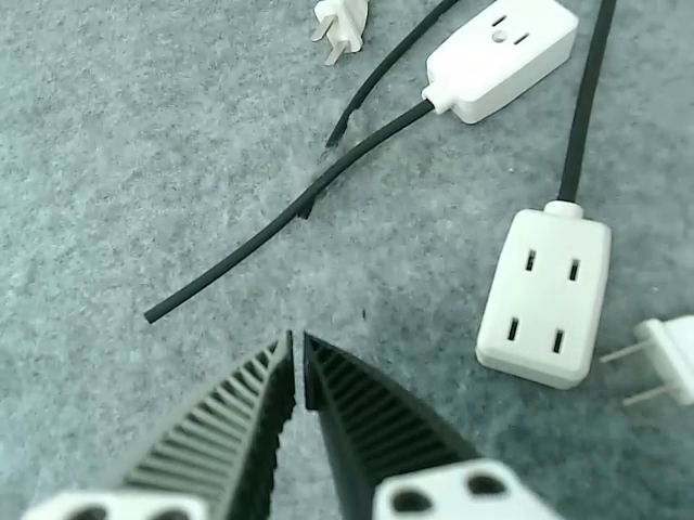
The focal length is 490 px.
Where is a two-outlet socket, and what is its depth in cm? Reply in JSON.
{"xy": [548, 295], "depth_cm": 14.0}
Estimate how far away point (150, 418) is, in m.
0.180
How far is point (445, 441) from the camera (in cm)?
8.4
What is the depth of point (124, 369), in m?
0.190
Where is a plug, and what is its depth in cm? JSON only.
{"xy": [660, 362], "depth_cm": 13.8}
